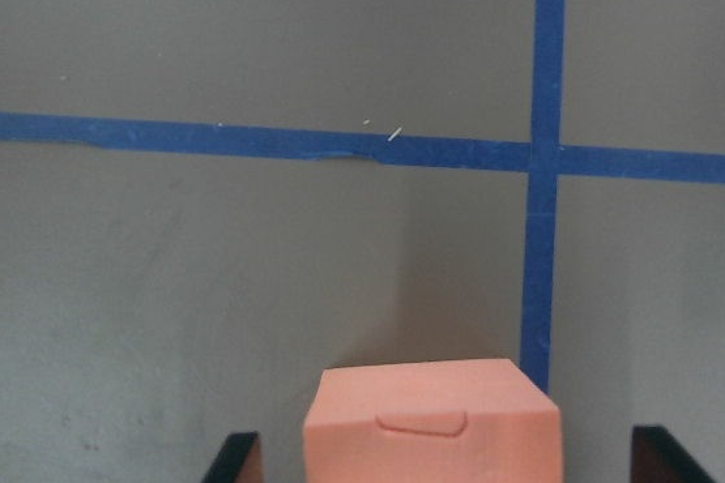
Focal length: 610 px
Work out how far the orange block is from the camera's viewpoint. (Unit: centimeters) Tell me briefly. Roughly 14.0 cm.
